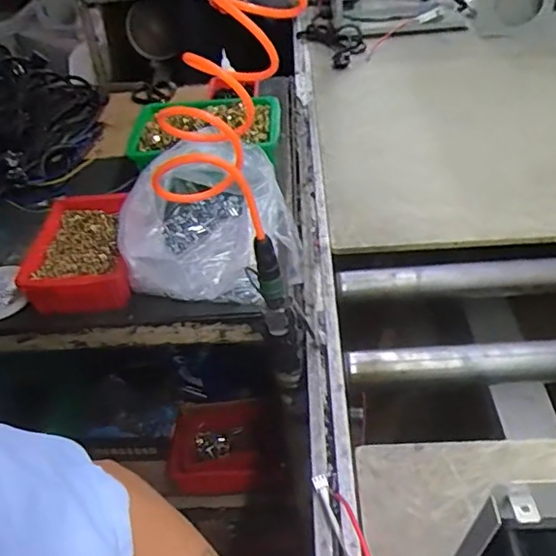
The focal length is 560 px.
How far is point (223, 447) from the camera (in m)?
0.928
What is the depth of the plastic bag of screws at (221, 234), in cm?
75.5
